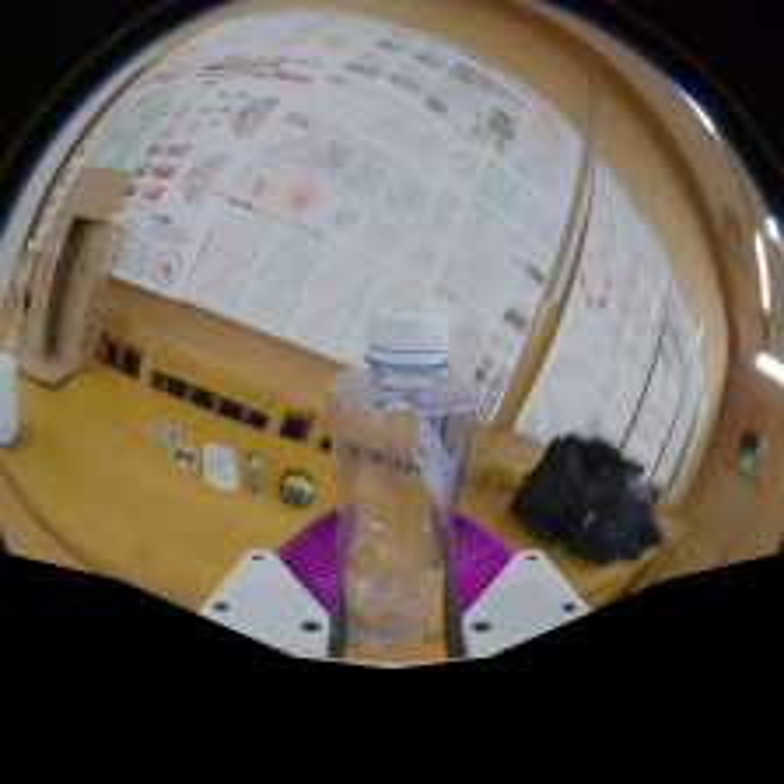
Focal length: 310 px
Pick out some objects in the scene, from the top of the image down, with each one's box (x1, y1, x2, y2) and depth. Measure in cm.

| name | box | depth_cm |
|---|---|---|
| paper poster | [514, 161, 668, 448] | 95.1 |
| black bag | [511, 434, 662, 567] | 55.2 |
| round sticker | [172, 444, 200, 469] | 38.5 |

